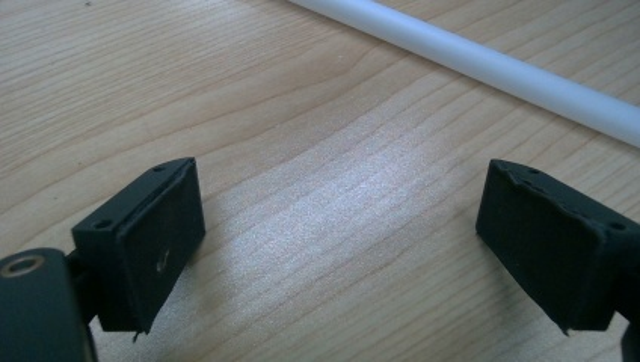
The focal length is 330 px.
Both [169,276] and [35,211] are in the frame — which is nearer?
[169,276]

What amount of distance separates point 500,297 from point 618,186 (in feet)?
0.19

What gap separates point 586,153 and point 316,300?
0.345 feet

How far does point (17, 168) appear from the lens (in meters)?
0.11

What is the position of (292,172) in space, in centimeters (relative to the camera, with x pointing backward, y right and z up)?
(-10.9, -0.9, 0.3)

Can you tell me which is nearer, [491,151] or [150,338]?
[150,338]

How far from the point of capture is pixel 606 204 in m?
0.10

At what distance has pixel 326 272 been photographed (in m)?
0.10

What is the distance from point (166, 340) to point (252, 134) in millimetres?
67

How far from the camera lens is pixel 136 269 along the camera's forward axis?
0.06 metres

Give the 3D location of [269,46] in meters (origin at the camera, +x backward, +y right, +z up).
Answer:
(-0.131, -0.020, 0.054)

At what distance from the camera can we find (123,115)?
117 millimetres

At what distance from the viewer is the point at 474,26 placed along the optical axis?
5.41 inches

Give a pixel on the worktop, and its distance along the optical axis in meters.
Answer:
(355, 204), 0.104 meters

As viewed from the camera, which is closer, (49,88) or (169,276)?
(169,276)

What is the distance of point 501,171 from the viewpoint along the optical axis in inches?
3.11

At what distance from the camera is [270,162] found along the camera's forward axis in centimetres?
11.0
